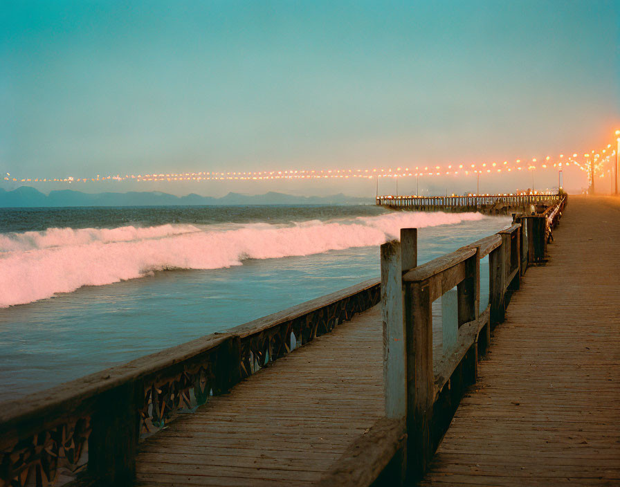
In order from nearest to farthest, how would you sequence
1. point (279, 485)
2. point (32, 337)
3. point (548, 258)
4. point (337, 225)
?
point (279, 485) → point (32, 337) → point (548, 258) → point (337, 225)

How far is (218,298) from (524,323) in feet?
21.8

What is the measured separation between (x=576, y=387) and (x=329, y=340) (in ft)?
8.46

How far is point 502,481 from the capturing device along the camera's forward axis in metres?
2.51

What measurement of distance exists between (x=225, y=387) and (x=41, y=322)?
6.00 metres

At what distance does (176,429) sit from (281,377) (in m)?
1.30

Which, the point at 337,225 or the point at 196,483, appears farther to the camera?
the point at 337,225

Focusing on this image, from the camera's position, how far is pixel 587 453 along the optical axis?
9.09ft

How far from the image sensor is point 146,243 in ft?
58.2

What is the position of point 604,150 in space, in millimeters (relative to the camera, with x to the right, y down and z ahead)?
(41856, -13231, 74688)

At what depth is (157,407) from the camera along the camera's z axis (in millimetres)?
3389

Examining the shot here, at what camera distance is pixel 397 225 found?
156 ft

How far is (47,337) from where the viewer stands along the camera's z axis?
743cm

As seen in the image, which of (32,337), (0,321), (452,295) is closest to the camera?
(452,295)

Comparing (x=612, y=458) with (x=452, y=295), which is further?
(x=452, y=295)

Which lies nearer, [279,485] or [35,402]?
[35,402]

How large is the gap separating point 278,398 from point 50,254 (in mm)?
13024

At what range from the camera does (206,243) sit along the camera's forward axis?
67.2 feet

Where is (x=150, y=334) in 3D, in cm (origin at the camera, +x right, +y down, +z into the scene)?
(-229, 130, 753)

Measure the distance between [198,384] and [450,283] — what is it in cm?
196

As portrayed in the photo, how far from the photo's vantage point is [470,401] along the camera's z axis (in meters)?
3.61

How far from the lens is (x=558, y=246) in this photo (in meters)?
13.8

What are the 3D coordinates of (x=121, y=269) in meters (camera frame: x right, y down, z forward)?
(-5.35, 0.74, 14.90)
